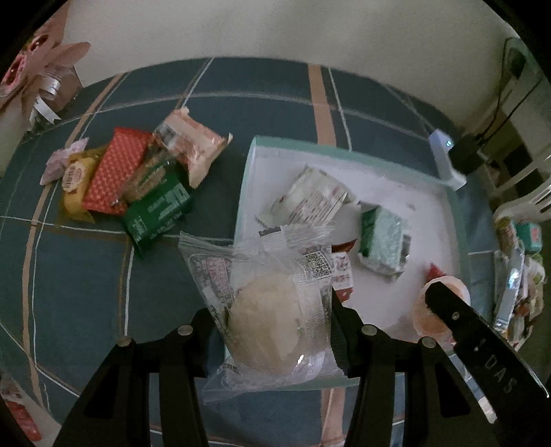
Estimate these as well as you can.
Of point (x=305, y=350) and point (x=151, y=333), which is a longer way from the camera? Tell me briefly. When point (x=305, y=350) and point (x=151, y=333) are compared by camera distance, the farther is point (x=151, y=333).
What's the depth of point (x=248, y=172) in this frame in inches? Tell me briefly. Point (x=248, y=172) appears at a camera distance of 7.6 inches.
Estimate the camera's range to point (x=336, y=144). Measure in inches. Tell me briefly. The camera sees point (x=336, y=144) at a depth of 9.9 inches.
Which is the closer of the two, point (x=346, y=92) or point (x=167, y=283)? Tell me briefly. Comparing point (x=346, y=92) with point (x=167, y=283), the nearer to the camera is point (x=167, y=283).
